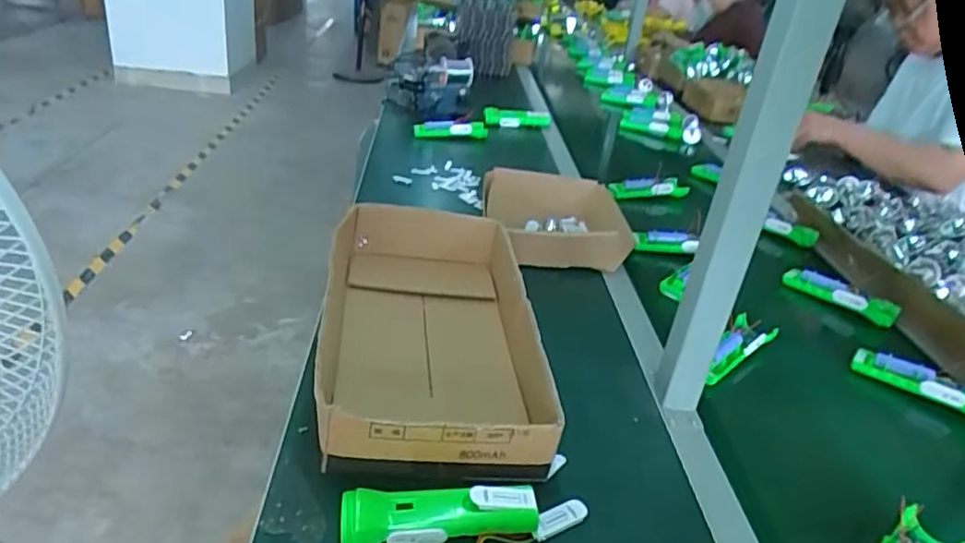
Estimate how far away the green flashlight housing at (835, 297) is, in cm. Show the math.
Edges: (785, 272), (896, 320)
True size ≈ 18.3 cm
Size in the image = √((896 - 785)² + (320 - 272)²) = 121 px
Focal length ≈ 650 px
Depth = focal length · true size / size in the image = 650 · 18.3 / 121 = 98.3 cm
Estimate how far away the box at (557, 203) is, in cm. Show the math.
Edges: (483, 213), (630, 228)
True size ≈ 23.8 cm
Size in the image = √((630 - 483)² + (228 - 213)²) = 148 px
Depth = focal length · true size / size in the image = 650 · 23.8 / 148 = 104.5 cm
